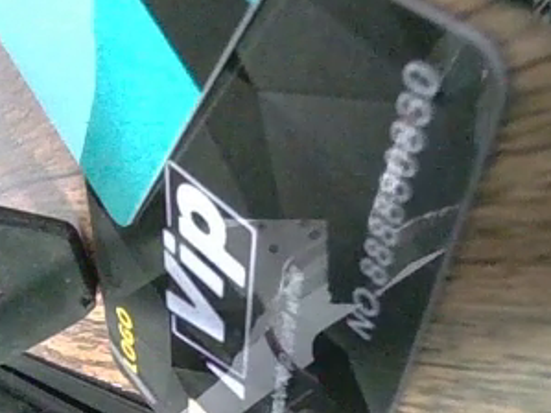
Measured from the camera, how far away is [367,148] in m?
0.054

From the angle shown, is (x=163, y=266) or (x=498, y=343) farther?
(x=163, y=266)

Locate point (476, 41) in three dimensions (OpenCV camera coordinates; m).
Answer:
(0.012, -0.010, 0.043)

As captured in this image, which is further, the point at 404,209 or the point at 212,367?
the point at 212,367

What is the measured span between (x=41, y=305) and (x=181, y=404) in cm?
2.7

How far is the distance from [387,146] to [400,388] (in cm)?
2.4

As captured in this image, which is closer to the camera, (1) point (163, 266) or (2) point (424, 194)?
(2) point (424, 194)

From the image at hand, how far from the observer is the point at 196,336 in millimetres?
93

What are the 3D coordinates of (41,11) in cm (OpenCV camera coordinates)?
(-2.7, -2.2, 8.5)

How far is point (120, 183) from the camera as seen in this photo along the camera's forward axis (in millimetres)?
89

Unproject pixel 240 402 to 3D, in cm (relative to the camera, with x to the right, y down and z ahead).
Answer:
(-0.5, 2.6, 9.1)

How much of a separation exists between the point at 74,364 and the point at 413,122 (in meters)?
0.119

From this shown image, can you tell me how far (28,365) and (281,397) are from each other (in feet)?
0.578

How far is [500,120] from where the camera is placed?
0.146 feet

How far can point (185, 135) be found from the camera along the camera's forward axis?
73 mm

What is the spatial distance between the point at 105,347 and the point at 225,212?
0.065 meters

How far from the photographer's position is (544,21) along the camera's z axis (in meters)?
0.040

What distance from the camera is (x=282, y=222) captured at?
0.066m

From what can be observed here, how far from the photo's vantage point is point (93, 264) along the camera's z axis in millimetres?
114

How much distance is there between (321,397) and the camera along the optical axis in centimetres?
7.5

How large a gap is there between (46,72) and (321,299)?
48 millimetres
